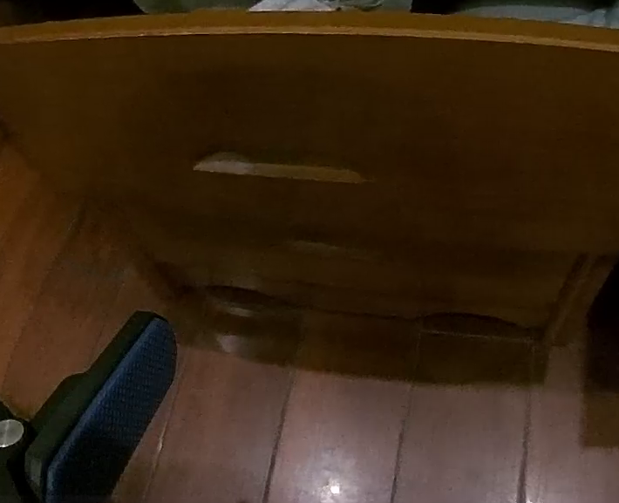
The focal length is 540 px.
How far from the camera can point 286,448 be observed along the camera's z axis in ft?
1.642

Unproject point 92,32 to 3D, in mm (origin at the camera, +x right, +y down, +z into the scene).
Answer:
(-106, -97, 225)

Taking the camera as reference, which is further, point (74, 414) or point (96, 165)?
point (96, 165)

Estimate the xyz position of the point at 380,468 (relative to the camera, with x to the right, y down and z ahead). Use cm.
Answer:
(5.9, 20.5, 47.5)

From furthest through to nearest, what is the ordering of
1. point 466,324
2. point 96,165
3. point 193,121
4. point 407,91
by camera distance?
point 466,324, point 96,165, point 193,121, point 407,91

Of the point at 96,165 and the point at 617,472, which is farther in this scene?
the point at 617,472

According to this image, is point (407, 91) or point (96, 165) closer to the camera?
point (407, 91)

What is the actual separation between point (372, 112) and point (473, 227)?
4.20 inches

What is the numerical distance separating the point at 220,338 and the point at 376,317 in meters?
0.168

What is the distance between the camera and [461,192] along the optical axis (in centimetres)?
26.8

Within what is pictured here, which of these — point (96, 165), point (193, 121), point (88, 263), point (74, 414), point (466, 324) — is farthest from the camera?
point (88, 263)

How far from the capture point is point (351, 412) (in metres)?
0.507

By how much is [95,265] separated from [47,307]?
8.6 cm

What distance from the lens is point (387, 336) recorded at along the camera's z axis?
0.542 m

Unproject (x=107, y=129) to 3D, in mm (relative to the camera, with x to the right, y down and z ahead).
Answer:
(-117, -65, 288)

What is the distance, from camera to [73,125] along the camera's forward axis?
0.965 feet

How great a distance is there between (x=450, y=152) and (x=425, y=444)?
332mm

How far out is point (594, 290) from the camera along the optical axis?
15.46 inches

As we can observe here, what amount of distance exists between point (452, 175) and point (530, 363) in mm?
318

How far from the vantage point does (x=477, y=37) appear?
18.0 cm

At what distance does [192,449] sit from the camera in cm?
51.3

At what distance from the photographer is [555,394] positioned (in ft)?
1.558

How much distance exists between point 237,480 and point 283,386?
0.108 meters
